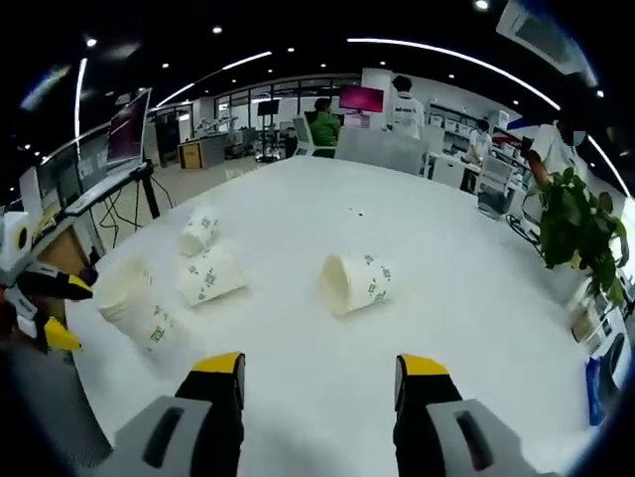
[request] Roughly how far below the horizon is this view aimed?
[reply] Approximately 33°
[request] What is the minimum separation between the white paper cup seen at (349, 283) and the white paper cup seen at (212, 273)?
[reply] Approximately 0.097m
